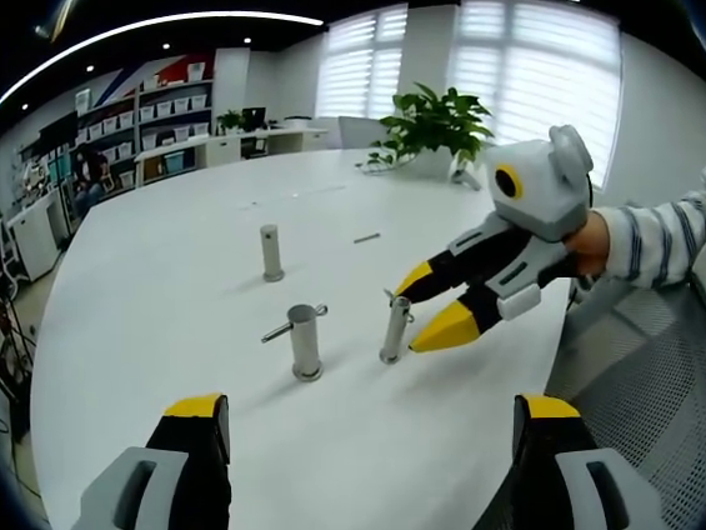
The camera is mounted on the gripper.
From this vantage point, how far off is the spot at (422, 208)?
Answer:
~579 millimeters
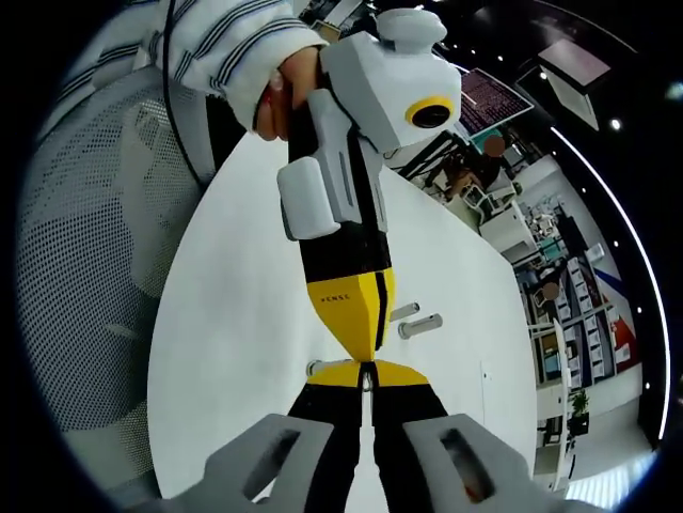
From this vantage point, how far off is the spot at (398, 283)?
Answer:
~358 millimeters
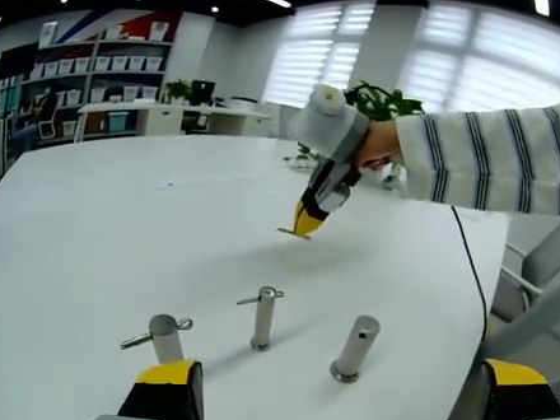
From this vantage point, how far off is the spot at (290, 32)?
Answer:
~3721 millimeters
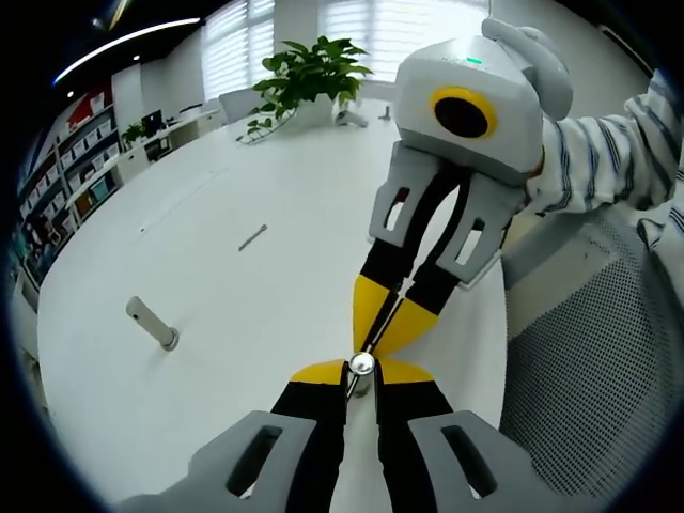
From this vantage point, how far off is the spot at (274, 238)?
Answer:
~271 millimeters
